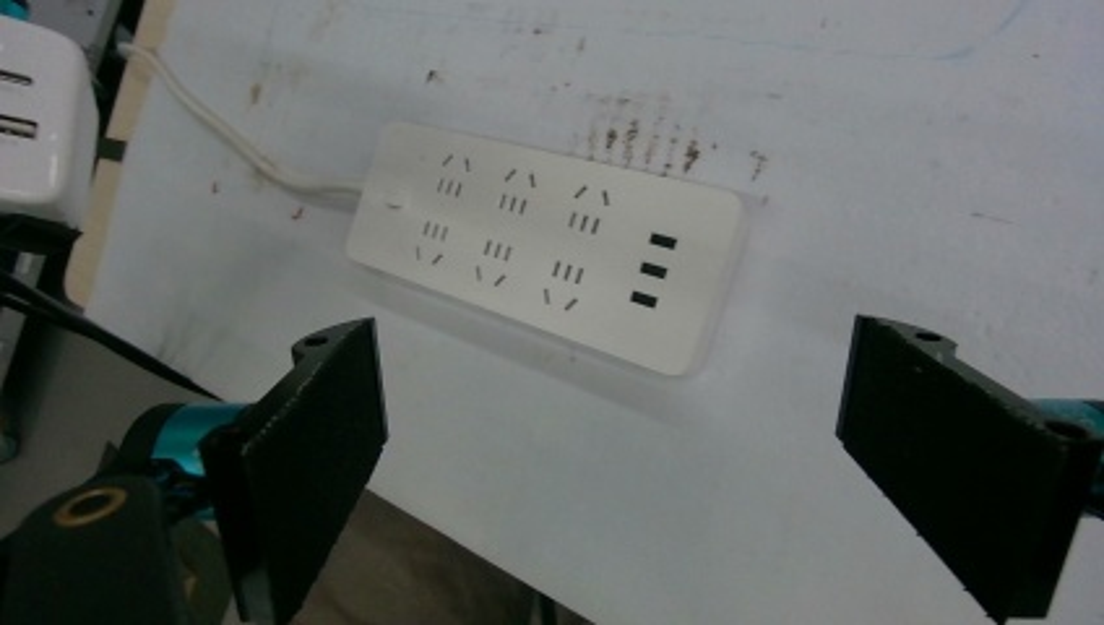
### Which way does the white charger @ (48, 102) slide in the picture if it's pulled toward the power strip @ (584, 246), right or left?
right

### To set a cup down right next to the white charger @ (48, 102), which side of the image should it go on, left or right?
left

